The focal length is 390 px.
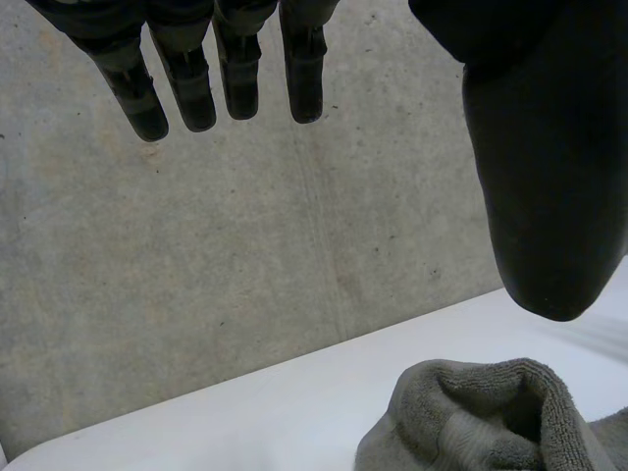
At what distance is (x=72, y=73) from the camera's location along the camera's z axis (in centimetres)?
58.0

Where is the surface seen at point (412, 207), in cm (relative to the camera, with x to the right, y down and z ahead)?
(19.0, -6.1, 74.8)

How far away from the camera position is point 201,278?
25.69 inches

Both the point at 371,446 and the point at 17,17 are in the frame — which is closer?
the point at 371,446

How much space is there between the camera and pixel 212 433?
0.535 meters

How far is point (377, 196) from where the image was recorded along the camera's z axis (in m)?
0.727

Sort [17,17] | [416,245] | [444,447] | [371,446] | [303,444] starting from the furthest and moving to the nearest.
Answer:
[416,245] > [17,17] > [303,444] > [371,446] > [444,447]

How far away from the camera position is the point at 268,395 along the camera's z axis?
59.7 centimetres

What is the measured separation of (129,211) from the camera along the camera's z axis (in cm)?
61.5

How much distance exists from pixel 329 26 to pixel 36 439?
83.9 cm

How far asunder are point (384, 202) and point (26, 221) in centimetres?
59.1

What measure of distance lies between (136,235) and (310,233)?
291 mm

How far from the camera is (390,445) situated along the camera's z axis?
0.374 meters

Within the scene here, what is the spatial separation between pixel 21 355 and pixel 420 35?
87.8 cm

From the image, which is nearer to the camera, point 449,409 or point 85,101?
point 449,409

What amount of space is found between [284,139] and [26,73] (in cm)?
39.5

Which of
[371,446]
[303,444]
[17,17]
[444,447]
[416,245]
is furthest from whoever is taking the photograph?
[416,245]

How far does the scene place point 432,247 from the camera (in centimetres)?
76.6

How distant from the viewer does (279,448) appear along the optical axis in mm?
473

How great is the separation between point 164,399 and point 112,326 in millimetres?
153

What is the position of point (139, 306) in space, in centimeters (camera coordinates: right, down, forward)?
(-28.8, 11.2, 63.0)

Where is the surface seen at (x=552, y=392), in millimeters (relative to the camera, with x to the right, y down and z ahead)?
(178, 116, 286)

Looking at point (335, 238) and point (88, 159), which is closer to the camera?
point (88, 159)
